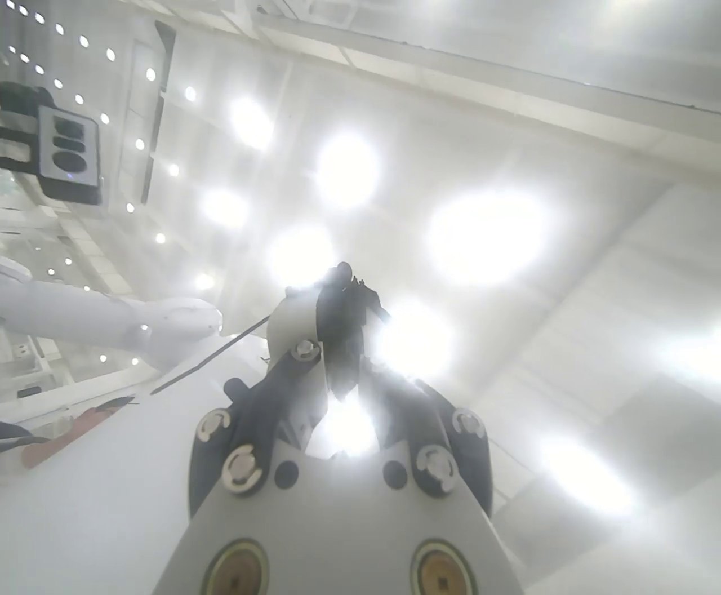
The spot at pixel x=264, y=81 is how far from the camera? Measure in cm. Its depth is about 288.3 centimeters.
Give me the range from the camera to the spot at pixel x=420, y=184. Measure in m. I'd estimate 2.173 meters.
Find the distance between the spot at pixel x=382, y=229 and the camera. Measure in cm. Depth: 237.4 centimeters.
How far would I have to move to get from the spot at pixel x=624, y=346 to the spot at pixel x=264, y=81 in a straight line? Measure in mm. Somewhere around 4040 millimeters.
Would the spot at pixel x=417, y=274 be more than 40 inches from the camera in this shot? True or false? True
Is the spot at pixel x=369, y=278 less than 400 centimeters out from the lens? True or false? True
